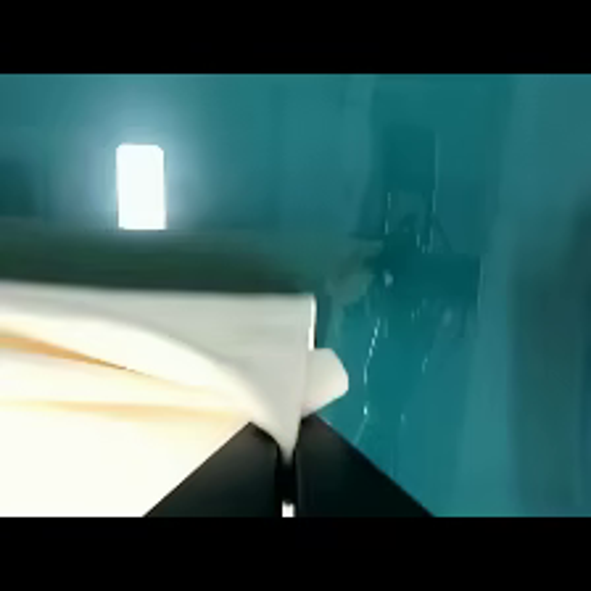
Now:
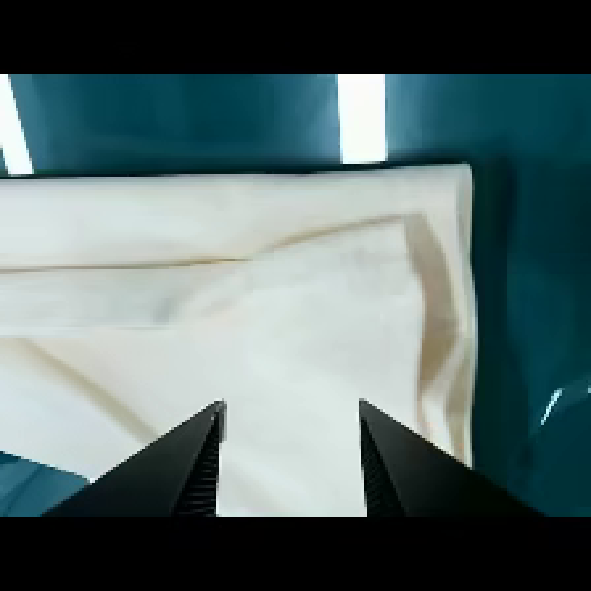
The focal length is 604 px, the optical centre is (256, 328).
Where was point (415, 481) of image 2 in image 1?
on the gripper
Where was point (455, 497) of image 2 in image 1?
on the gripper
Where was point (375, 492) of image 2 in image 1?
on the gripper
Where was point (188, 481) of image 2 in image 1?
on the gripper
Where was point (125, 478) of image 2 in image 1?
on the gripper
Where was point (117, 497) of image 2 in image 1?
on the gripper
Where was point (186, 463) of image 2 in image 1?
on the gripper
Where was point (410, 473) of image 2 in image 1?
on the gripper
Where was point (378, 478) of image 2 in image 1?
on the gripper
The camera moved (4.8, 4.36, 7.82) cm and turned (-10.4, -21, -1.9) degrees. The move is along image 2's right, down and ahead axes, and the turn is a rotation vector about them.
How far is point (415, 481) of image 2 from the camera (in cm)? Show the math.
In image 1: it moves with the camera, so can't triangulate
Depth ≈ 12.3 cm
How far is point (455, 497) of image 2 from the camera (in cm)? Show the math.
In image 1: it moves with the camera, so can't triangulate
Depth ≈ 11.0 cm
